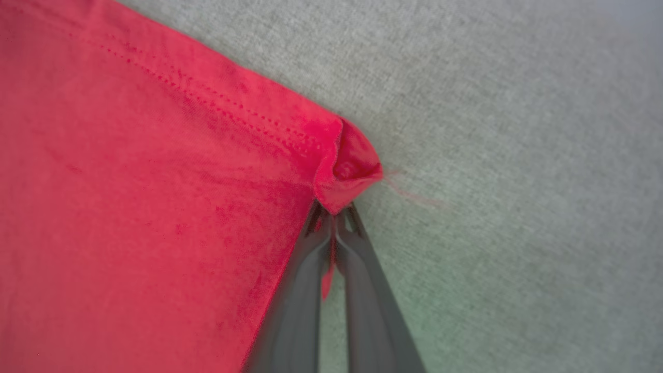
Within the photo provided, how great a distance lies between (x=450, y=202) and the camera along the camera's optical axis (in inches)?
3.43

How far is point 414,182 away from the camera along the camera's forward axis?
3.39 inches

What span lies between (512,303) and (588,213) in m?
0.04

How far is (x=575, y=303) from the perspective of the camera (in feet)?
0.33

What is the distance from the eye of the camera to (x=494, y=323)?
0.318 ft

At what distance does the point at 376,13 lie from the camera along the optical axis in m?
0.08

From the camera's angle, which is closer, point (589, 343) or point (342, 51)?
point (342, 51)

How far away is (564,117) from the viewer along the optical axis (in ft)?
0.28

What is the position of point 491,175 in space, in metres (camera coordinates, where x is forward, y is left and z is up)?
(0.087, -0.056, 0.003)

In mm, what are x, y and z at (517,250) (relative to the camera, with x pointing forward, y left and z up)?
(92, -69, -25)

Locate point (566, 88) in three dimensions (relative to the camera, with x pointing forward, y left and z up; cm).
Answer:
(8.6, -8.4, 3.4)

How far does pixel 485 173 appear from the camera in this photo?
0.09 m

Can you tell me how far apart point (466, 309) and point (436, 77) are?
85 mm

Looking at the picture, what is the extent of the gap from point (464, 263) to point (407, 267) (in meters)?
0.02

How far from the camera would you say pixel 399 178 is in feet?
0.28

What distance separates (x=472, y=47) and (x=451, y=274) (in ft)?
0.26

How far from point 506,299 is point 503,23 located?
0.327ft

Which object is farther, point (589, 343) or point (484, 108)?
point (589, 343)

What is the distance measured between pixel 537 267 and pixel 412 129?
0.07 m

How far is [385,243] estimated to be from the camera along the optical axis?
90 millimetres

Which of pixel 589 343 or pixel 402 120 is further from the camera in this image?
pixel 589 343
